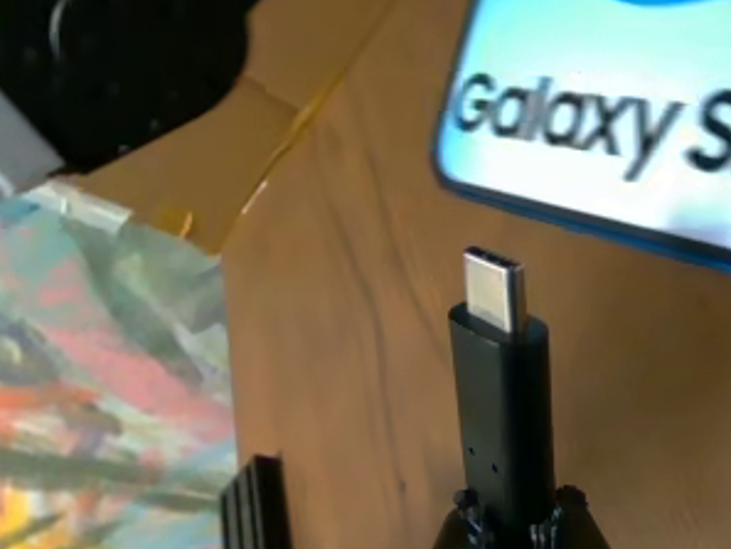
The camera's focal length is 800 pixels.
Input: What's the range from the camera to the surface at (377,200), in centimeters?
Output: around 68.5 centimeters
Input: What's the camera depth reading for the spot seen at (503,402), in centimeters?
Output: around 8.4 centimeters
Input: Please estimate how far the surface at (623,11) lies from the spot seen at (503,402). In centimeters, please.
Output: around 4.8 centimeters
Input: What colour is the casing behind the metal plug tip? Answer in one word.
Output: Black
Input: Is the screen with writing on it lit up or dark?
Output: The screen is lit up.
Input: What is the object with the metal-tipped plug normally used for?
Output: Charging or connecting devices
